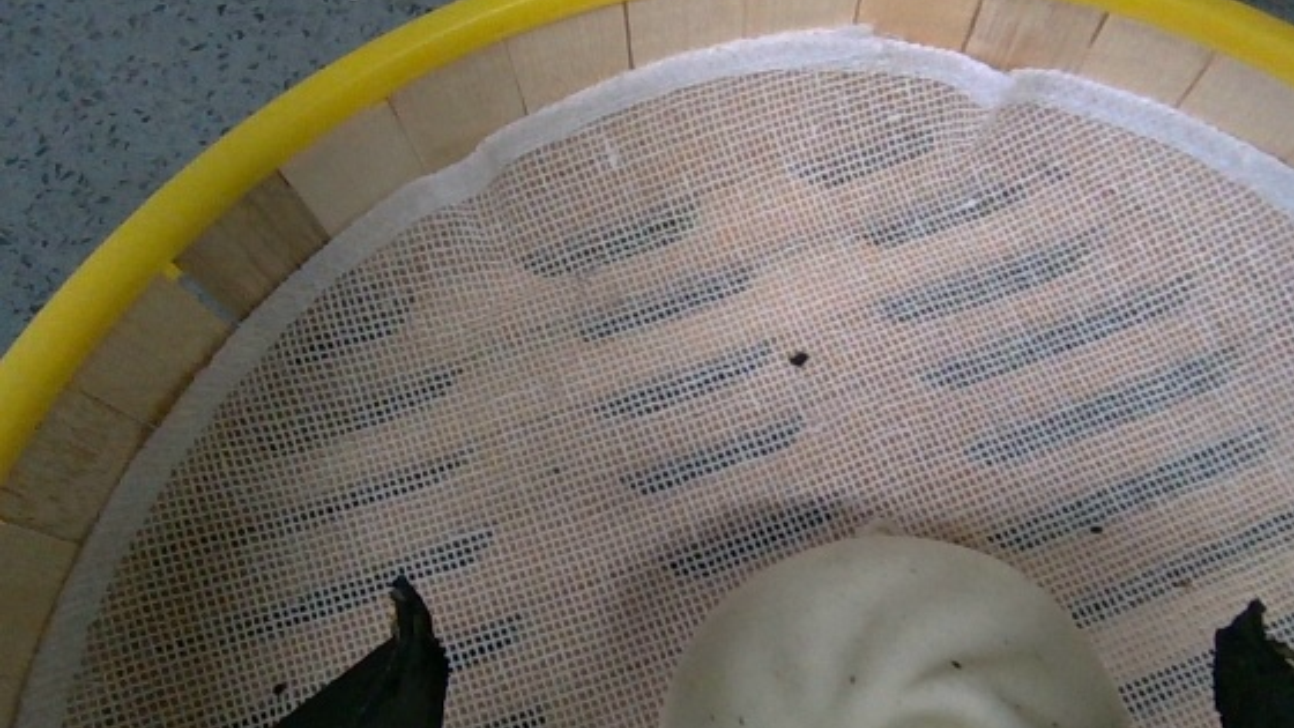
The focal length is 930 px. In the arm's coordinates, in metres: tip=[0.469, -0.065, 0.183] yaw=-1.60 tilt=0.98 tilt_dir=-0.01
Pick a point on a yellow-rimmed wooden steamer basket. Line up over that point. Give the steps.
Yellow-rimmed wooden steamer basket: at (105, 361)
Spot straight below the gripper: (820, 656)
Gap right in the picture ~ -0.085 m
Gap up in the picture ~ 0.032 m
Picture right, in the arm's axes = (cos(yaw), sin(yaw)) = (cos(-1.60), sin(-1.60)) = (-0.029, -1.000)
Picture up, in the arm's axes = (-sin(yaw), cos(yaw)) = (1.000, -0.029)
Move = gap right * picture right + gap up * picture up = -0.085 * (-0.029, -1.000) + 0.032 * (1.000, -0.029) = (0.034, 0.084) m
Goal = tip + move = (0.469, -0.065) + (0.034, 0.084) = (0.503, 0.019) m
Distance to move = sqrt(0.034**2 + 0.084**2) = 0.091 m
Lined up before the move (within 0.02 m)? 0.091 >= 0.02, so no
